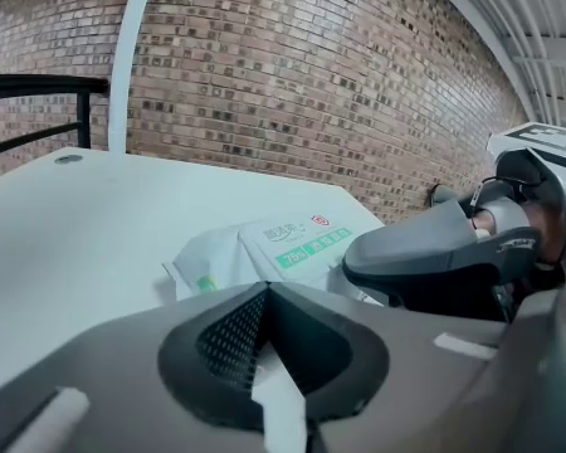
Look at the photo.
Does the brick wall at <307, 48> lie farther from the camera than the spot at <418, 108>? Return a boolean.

False

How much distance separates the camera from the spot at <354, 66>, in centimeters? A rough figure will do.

Maybe 88cm.

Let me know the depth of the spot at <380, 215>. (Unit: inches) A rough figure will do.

Its depth is about 64in.

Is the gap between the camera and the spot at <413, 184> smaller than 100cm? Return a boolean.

False

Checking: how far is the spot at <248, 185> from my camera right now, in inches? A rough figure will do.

About 16in from the camera.

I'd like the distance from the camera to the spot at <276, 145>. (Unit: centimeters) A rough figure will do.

About 107cm from the camera.

